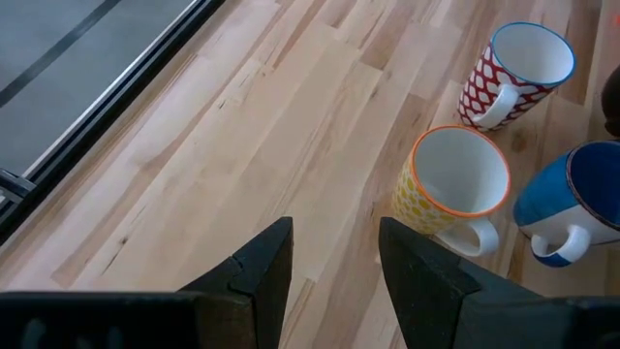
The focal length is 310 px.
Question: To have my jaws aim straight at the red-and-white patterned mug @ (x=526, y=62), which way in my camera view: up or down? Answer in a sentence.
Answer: In the gripper's camera frame, the direction toward the red-and-white patterned mug @ (x=526, y=62) is up.

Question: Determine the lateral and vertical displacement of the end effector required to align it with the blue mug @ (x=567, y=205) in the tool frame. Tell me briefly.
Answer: You'd move 8.2 inches to the right and 2.3 inches down.

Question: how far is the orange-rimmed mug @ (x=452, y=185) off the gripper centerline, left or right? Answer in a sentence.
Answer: The arm's lateral step to align the jaws with the orange-rimmed mug @ (x=452, y=185) is 5.5 inches to the right.

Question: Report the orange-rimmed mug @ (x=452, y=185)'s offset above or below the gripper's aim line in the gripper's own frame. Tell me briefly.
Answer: Go 2.6 inches down.

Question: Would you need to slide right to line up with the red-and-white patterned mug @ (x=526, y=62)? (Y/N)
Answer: Y

